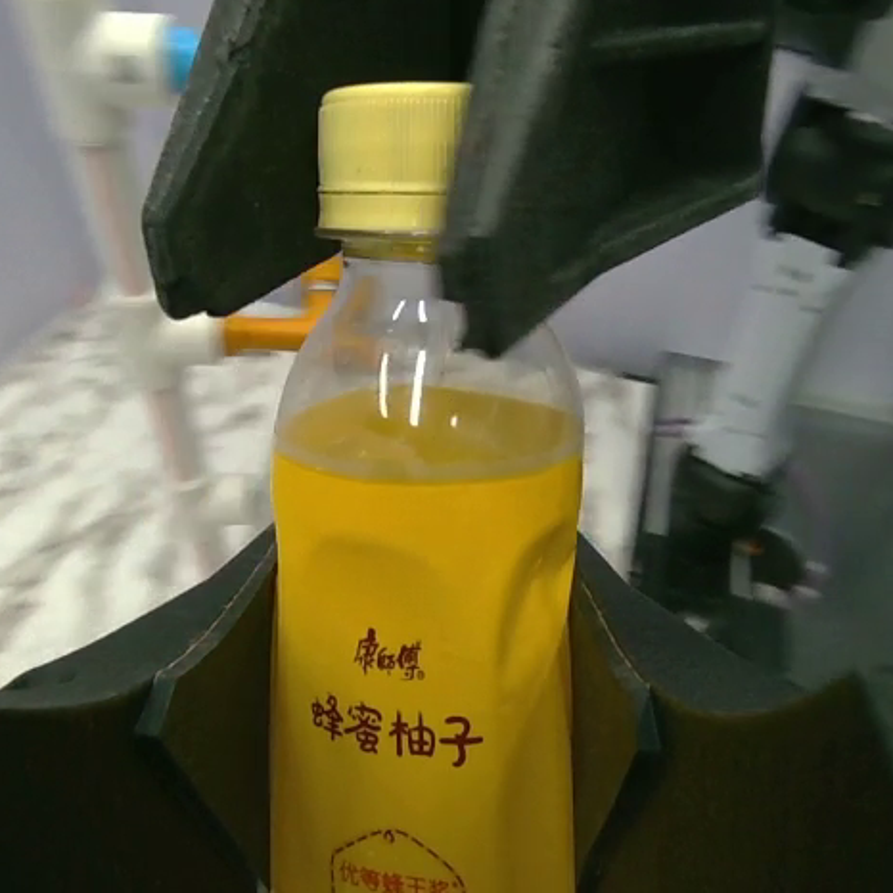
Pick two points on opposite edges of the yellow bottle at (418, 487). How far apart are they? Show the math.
True span ≈ 4.3 cm
Opposite edges: (273, 487), (581, 487)
Apparent span = 581 - 273 = 308 px
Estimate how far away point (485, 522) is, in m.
0.093
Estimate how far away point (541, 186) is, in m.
0.070
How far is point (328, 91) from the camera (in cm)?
9.6
